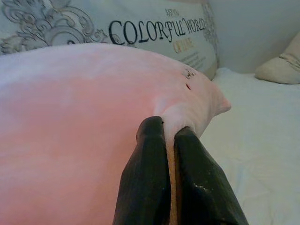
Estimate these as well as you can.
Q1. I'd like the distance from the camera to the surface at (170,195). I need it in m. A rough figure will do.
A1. It's 0.06 m away.

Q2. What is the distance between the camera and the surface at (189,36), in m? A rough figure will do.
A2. 0.82 m.

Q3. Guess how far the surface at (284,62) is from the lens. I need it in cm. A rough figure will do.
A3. 94 cm.

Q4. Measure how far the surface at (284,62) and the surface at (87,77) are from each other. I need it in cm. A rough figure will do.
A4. Roughly 108 cm in a straight line.

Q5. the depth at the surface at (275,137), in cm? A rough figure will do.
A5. 54 cm, roughly.

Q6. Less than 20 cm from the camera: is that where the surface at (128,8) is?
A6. no

